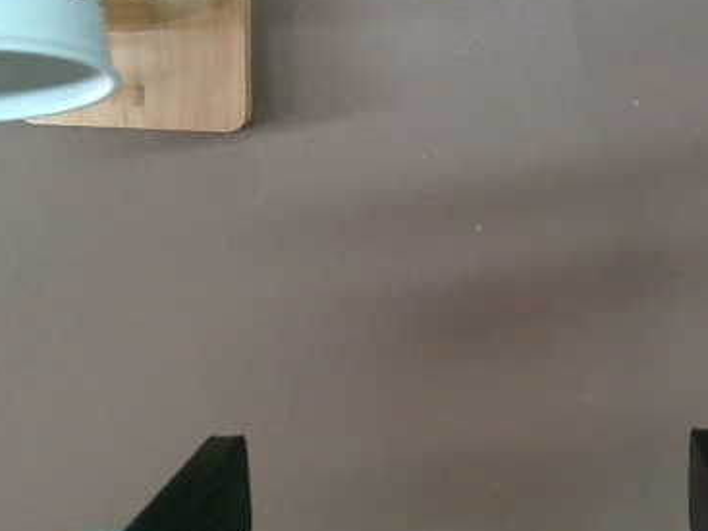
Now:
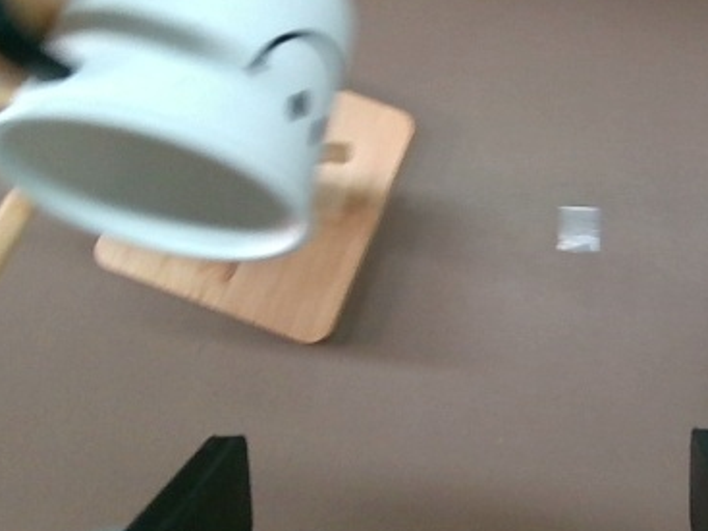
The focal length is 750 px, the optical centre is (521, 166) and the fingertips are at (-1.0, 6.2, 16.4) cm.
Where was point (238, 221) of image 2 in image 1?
[67, 77]
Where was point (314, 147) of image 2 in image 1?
out of view
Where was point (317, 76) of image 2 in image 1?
out of view
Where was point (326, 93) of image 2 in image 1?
out of view
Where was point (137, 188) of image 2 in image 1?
out of view
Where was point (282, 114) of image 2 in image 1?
out of view
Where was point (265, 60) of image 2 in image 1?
out of view
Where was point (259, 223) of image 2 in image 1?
[79, 77]
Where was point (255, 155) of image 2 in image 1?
[23, 36]
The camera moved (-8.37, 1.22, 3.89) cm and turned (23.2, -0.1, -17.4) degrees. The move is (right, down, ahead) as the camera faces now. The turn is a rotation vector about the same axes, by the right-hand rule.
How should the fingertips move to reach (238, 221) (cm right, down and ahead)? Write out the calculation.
In image 1: (67, 77)
Lens distortion: small
Without the rotation = (67, 77) rotated by (-23.2, 0.1, 17.4) degrees = (71, 247)
Disparity in x = 71 - 238 = -167 px
Pixels from centre = 71 - 521 = -450 px
Depth = (focal length · move right - pixels from centre · move ahead) / disparity = (750 · (-8.37) - (-450) · 3.89) / (-167) = (-6277.5 - (-1750.5)) / (-167) = -4527 / (-167) = 27.1 cm
Right of the camera = (x - centre x) · depth / focal length = (238 - 521) · 27.1 / 750 = -10.2 cm
Down from the camera = (y - centre y) · depth / focal length = (221 - 166) · 27.1 / 750 = 2.0 cm
From the fingertips = (right, down, depth) - fingertips = (-10.2, 2.0, 27.1) - (-1.0, 6.2, 16.4) = (-9.2, -4.2, 10.7) cm
Would the fingertips close on that exact spot? no
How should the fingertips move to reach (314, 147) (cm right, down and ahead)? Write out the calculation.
In image 1: out of view, so can't triangulate
Depth ≈ 24.0 cm
Right of the camera = (x - centre x) · depth / focal length = (314 - 521) · 24.0 / 750 = -6.6 cm
Down from the camera = (y - centre y) · depth / focal length = (147 - 166) · 24.0 / 750 = -0.6 cm
From the fingertips = (right, down, depth) - fingertips = (-6.6, -0.6, 24.0) - (-1.0, 6.2, 16.4) = (-5.6, -6.8, 7.6) cm
Would the fingertips close on that exact spot? no
